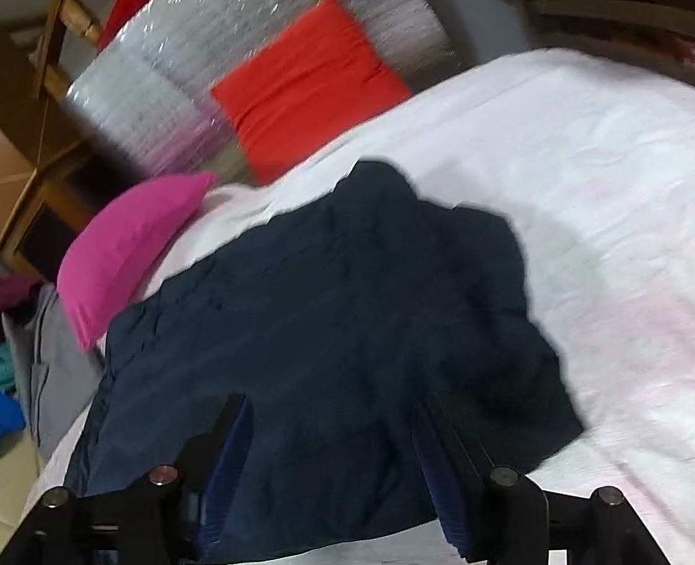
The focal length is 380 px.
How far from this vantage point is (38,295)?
2.645 feet

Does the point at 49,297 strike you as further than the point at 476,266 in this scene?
Yes

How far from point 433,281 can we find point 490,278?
0.107ft

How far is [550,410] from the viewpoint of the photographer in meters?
0.15

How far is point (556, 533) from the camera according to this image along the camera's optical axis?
0.06 m

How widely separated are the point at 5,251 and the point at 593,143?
1.41 m

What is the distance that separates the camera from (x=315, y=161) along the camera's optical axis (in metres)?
0.67

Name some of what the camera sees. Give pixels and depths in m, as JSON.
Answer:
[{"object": "jacket", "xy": [322, 337], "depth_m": 0.230}]

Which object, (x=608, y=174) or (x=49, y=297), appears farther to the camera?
(x=49, y=297)

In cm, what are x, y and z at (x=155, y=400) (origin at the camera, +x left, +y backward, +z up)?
(15.7, -27.7, -9.6)

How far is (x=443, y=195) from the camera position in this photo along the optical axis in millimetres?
377

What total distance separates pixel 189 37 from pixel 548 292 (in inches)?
39.17

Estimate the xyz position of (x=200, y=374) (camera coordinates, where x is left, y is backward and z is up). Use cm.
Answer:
(10.9, -26.5, -6.8)

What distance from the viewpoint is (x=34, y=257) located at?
2.930ft

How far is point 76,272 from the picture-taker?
0.58m

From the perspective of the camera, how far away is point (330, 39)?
2.501 ft

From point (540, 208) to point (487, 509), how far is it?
11.28 inches

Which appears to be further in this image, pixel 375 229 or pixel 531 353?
pixel 375 229
